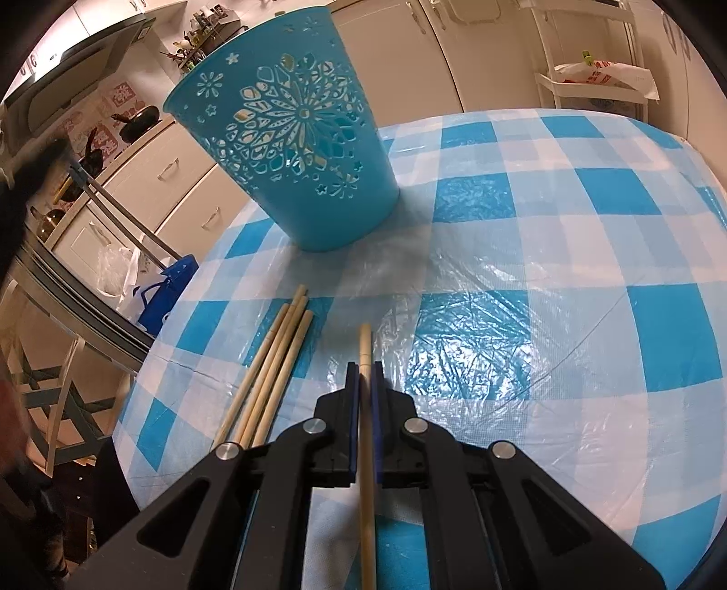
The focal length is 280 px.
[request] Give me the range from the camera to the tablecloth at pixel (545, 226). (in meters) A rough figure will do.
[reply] approximately 0.14 m
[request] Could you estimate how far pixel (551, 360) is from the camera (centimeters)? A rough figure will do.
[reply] approximately 10 cm
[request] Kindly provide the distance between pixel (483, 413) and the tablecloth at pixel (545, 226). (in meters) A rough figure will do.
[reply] approximately 0.12 m
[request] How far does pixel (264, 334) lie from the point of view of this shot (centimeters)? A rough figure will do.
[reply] approximately 18 cm
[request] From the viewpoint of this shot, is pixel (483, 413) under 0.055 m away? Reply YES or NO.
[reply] NO
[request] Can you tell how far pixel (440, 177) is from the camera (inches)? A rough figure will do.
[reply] approximately 8 in
